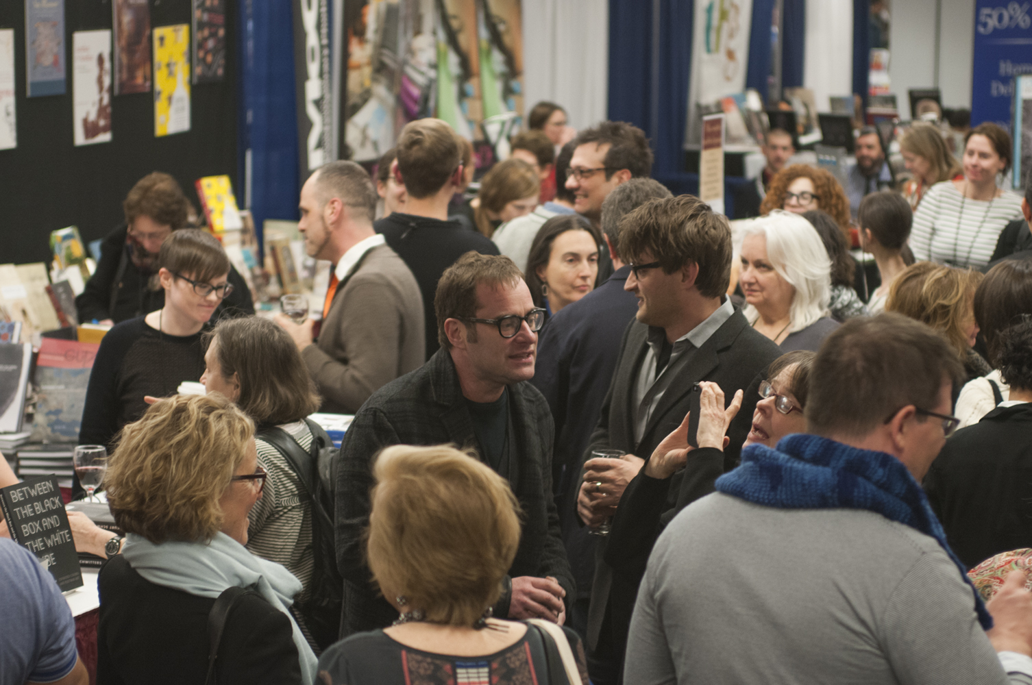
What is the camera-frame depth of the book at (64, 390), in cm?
750.0
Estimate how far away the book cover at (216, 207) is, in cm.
1143.7
